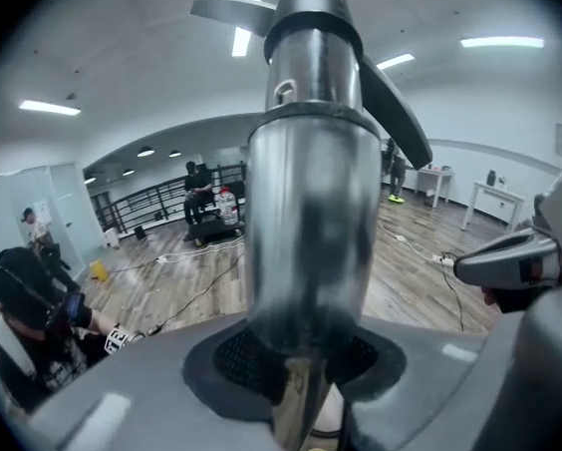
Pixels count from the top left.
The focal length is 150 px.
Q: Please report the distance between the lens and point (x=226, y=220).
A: The camera is separated from point (x=226, y=220) by 211 centimeters.
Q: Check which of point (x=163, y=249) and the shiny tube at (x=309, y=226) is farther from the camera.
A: Ranking point (x=163, y=249) and the shiny tube at (x=309, y=226) by depth, the farther comes out as point (x=163, y=249).
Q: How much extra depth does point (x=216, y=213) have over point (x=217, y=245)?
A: Behind point (x=217, y=245), at a greater camera distance, sits point (x=216, y=213), by 122 centimeters.
